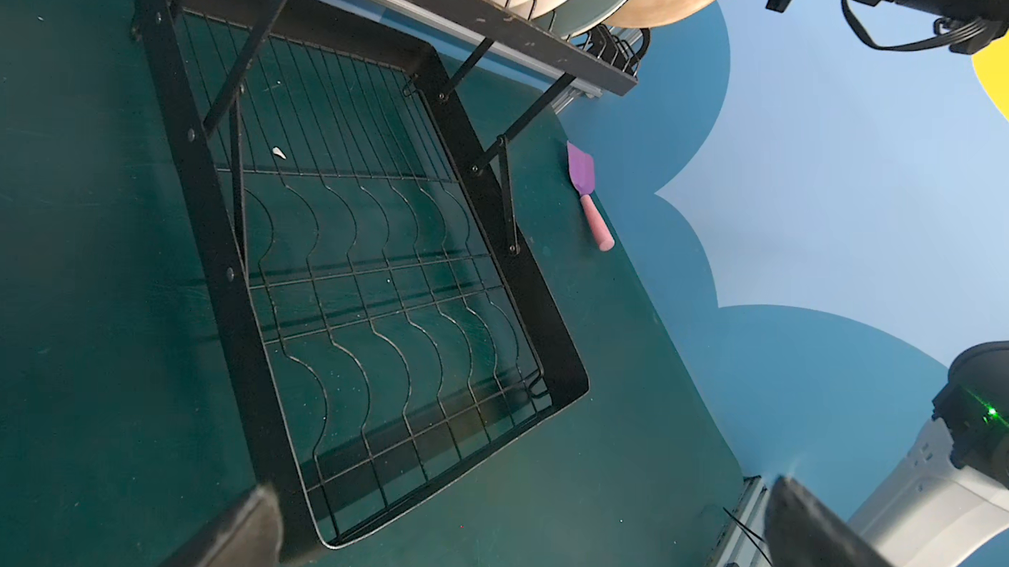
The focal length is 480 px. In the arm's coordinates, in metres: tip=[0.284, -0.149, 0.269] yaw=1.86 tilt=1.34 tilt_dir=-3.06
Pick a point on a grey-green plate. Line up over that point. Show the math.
Grey-green plate: at (582, 12)
Going straight down, the gripper lands: below the image
Offset right in the image ≈ 0.039 m
Offset up in the image ≈ 0.252 m
Image right, in the arm's axes = (cos(yaw), sin(yaw)) = (cos(1.86), sin(1.86)) = (-0.285, 0.958)
Image up, in the arm's axes = (-sin(yaw), cos(yaw)) = (-0.958, -0.285)
Move = offset right * image right + offset up * image up = 0.039 * (-0.285, 0.958) + 0.252 * (-0.958, -0.285) = (-0.253, -0.034) m
Target = tip + move = (0.284, -0.149) + (-0.253, -0.034) = (0.031, -0.183) m
Length of the move = sqrt((-0.253)^2 + (-0.034)^2) = 0.255 m
Lined up before the move (within 0.02 m)? 0.255 >= 0.02, so no
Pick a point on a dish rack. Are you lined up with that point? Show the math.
Dish rack: at (401, 354)
Going straight down, the gripper lands: below the image
Offset right in the image ≈ 0.095 m
Offset up in the image ≈ 0.183 m
Image right, in the arm's axes = (cos(yaw), sin(yaw)) = (cos(1.86), sin(1.86)) = (-0.285, 0.958)
Image up, in the arm's axes = (-sin(yaw), cos(yaw)) = (-0.958, -0.285)
Move = offset right * image right + offset up * image up = 0.095 * (-0.285, 0.958) + 0.183 * (-0.958, -0.285) = (-0.202, 0.039) m
Target = tip + move = (0.284, -0.149) + (-0.202, 0.039) = (0.082, -0.110) m
Length of the move = sqrt((-0.202)^2 + 0.039^2) = 0.206 m
Lined up (within 0.02 m)? 0.206 >= 0.02, so no
